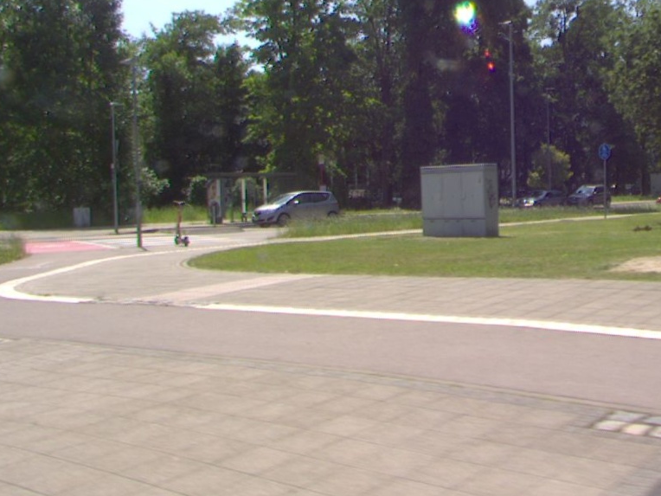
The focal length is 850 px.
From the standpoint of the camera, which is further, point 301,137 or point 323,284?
point 301,137

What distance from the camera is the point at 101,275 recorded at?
577 inches

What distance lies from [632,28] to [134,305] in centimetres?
2081

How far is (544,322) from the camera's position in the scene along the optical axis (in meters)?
7.23

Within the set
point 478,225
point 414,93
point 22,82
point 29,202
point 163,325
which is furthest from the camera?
point 414,93

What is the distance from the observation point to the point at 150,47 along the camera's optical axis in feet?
214

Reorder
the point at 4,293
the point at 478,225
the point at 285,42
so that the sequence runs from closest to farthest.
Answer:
1. the point at 4,293
2. the point at 478,225
3. the point at 285,42

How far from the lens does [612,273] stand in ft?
33.3

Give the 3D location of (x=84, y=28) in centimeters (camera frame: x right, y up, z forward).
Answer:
(-1175, 1048, 4527)

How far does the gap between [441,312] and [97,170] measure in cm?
4056

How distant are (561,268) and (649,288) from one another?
223 centimetres

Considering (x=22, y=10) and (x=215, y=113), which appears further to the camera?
(x=215, y=113)

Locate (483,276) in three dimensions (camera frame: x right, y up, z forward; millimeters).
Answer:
(1967, -366, 10883)

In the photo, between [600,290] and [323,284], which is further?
[323,284]

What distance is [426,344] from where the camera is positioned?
6.72m

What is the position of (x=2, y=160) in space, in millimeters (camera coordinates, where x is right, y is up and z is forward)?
(-16622, 4499, 49373)

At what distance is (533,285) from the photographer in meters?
9.64

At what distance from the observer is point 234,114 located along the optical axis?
63830mm

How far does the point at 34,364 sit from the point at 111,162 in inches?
1635

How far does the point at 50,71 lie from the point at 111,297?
36.5 m

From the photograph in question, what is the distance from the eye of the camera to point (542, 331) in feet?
22.4

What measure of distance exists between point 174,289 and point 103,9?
123 feet

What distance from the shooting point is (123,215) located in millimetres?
44225
